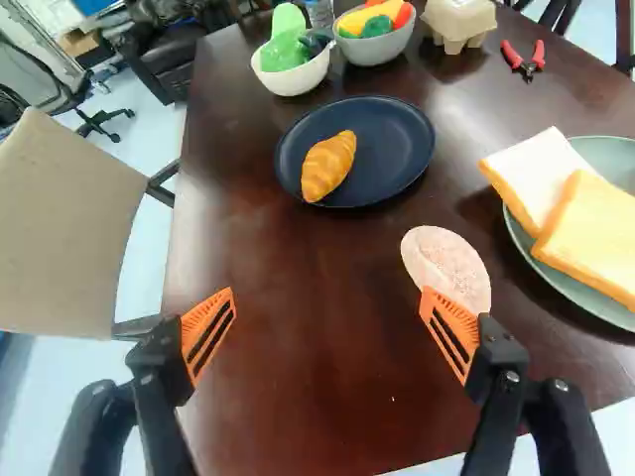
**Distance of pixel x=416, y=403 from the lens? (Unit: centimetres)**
22.2 cm

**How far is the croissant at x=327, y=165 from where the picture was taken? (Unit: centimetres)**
32.8 cm

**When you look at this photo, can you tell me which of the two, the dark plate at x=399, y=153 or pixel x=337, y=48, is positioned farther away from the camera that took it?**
Pixel x=337, y=48

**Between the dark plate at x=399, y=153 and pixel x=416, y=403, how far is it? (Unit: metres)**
0.332 m

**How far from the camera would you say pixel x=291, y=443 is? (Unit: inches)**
8.9 in

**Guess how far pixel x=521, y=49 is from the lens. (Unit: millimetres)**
434 mm

